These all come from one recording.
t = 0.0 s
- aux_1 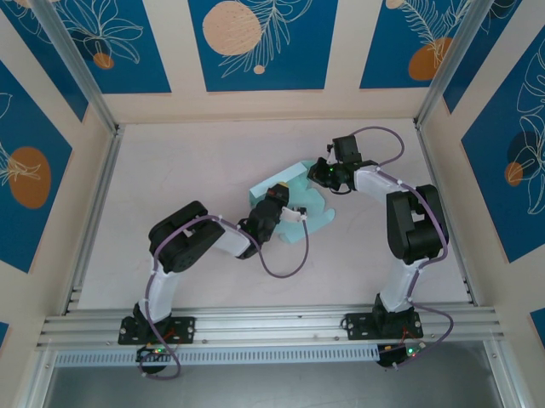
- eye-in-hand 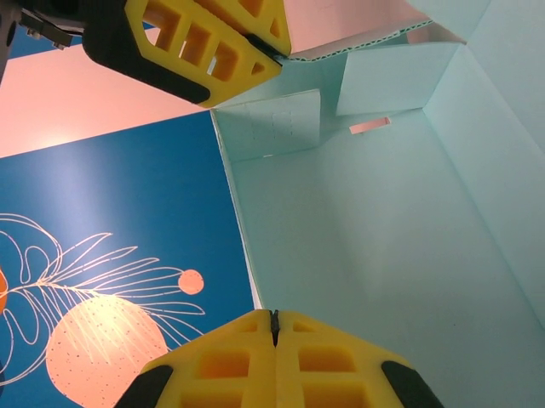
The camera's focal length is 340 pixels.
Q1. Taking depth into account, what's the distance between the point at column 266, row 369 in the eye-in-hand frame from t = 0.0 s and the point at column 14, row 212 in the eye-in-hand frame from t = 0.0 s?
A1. 529 mm

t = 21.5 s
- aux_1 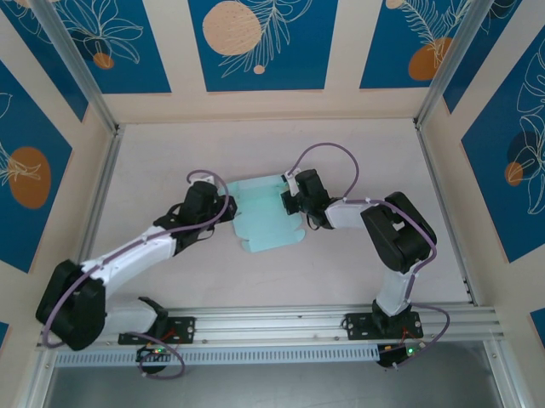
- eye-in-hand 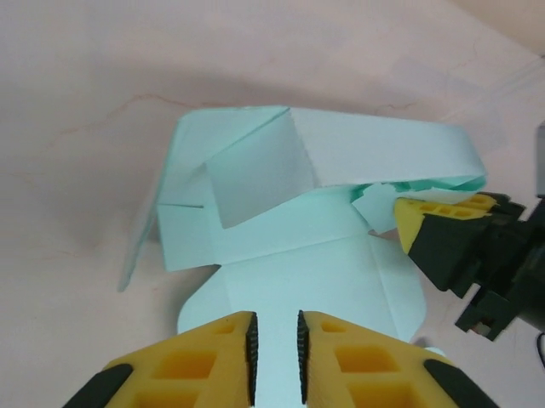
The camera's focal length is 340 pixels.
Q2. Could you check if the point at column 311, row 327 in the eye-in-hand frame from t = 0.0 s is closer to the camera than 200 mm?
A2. yes

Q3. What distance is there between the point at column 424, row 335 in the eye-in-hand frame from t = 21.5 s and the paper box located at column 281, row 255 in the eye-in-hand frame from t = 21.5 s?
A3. 153 mm

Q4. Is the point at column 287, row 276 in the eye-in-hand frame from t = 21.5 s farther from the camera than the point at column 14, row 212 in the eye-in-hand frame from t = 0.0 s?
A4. no

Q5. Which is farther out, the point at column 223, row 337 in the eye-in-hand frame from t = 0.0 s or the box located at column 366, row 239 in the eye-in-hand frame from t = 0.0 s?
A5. the box located at column 366, row 239 in the eye-in-hand frame from t = 0.0 s

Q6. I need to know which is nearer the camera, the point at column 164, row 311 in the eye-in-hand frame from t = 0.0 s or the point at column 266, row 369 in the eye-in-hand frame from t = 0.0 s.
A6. the point at column 266, row 369 in the eye-in-hand frame from t = 0.0 s

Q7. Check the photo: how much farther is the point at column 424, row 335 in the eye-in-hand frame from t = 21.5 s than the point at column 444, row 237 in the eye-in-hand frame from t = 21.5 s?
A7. 69 mm

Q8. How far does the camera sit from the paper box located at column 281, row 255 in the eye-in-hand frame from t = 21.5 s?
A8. 241 mm

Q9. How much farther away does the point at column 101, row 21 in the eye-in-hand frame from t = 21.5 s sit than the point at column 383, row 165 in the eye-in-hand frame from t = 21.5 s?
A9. 73 mm

